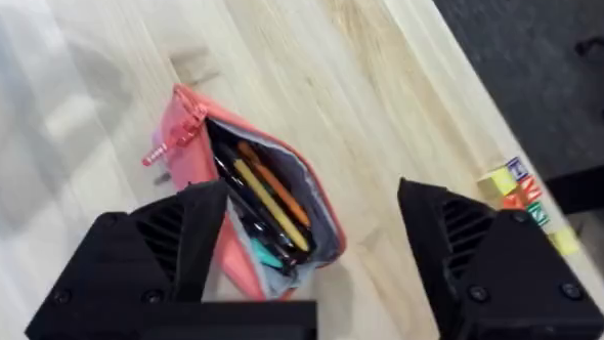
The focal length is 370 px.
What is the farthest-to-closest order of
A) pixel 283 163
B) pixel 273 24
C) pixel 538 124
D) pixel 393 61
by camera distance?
pixel 538 124 > pixel 393 61 > pixel 273 24 > pixel 283 163

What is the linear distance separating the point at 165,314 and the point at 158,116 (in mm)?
340

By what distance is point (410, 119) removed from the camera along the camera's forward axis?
0.500 m

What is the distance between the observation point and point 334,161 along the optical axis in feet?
1.483

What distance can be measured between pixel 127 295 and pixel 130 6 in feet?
1.360

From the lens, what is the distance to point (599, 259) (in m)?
1.541

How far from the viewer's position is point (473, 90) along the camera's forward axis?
547 millimetres

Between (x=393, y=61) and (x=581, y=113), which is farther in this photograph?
(x=581, y=113)

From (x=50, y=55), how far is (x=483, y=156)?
1.773 ft

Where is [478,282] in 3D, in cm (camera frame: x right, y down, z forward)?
(5.4, 3.4, 11.3)

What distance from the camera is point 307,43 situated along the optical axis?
486 mm

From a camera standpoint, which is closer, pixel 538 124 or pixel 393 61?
pixel 393 61

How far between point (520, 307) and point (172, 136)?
31.5 cm

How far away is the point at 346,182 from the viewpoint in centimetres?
44.9

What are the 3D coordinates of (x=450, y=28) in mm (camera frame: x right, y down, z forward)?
(716, -683, 1770)

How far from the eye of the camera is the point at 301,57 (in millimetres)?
478

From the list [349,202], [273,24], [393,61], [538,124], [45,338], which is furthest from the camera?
[538,124]

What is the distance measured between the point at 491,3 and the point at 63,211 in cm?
216.8

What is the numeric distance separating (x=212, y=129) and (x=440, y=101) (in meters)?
0.334

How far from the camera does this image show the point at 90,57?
15.88 inches

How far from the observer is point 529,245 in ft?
0.413

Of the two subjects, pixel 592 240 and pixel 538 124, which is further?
pixel 538 124

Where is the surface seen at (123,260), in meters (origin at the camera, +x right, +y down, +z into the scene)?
(-0.060, 0.030, 0.128)
